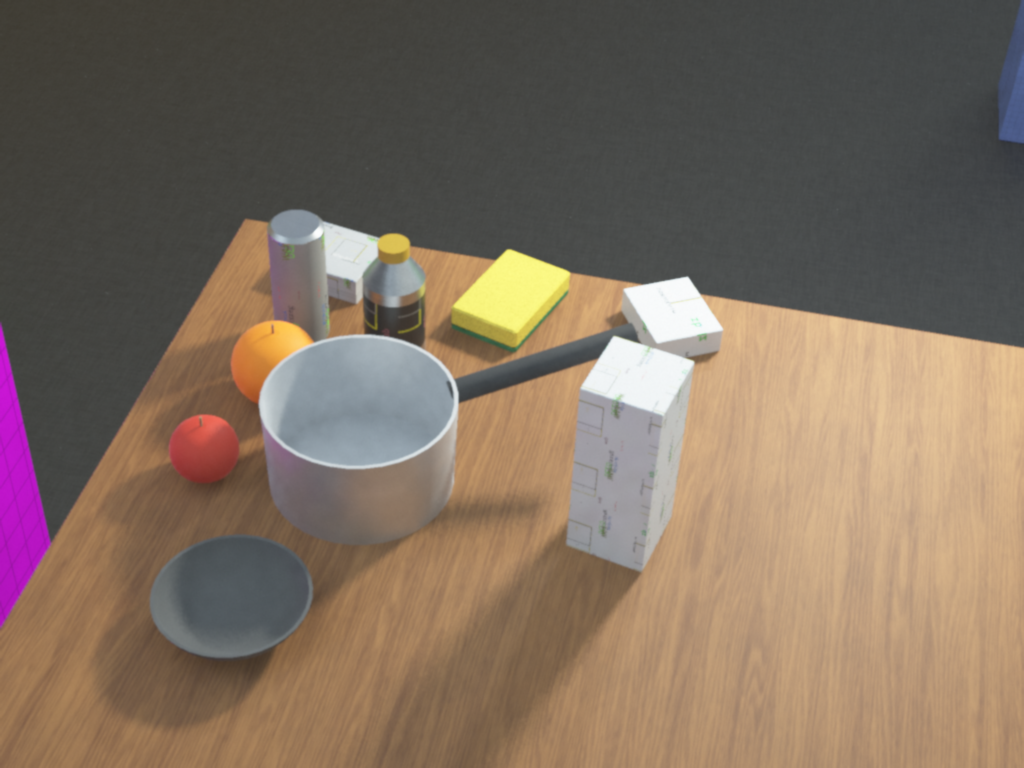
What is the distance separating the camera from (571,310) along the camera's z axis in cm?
163.1

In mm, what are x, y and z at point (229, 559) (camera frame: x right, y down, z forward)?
(-235, 146, 1341)

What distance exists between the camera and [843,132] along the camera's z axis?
3.133 meters

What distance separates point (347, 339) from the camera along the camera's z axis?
1.441 metres

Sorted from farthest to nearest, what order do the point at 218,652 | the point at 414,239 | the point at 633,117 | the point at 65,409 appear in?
the point at 633,117
the point at 414,239
the point at 65,409
the point at 218,652

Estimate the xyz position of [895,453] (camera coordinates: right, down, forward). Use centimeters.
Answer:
(35.6, 6.4, 149.2)

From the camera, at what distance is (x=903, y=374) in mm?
1576

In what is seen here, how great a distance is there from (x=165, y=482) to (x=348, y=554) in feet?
0.612

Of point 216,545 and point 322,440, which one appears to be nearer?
point 216,545

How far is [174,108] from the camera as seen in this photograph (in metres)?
3.110

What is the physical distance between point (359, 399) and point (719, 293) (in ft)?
4.453

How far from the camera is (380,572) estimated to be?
1.360 metres

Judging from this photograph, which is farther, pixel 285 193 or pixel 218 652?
pixel 285 193

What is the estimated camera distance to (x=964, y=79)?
10.824ft

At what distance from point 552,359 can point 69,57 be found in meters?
2.145

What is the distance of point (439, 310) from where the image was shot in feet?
5.327

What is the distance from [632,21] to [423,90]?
20.80 inches
